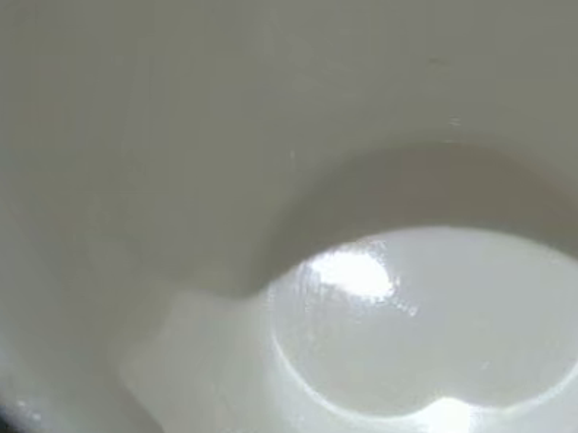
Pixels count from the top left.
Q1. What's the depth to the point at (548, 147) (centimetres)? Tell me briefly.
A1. Looking through the camera, the point at (548, 147) is about 13.5 cm away.

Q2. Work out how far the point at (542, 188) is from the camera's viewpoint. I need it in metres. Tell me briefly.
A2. Along the camera's viewing axis, the point at (542, 188) is 0.137 m out.

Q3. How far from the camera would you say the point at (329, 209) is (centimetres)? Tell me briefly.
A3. From where the picture was taken, the point at (329, 209) is about 13.9 cm away.

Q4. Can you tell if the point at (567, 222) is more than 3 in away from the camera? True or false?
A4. True

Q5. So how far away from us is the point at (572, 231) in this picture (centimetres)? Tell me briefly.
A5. The point at (572, 231) lies at roughly 13.7 cm from the camera.

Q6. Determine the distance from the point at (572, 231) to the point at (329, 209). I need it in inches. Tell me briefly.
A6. The point at (329, 209) lies at a distance from the point at (572, 231) of about 1.4 in.

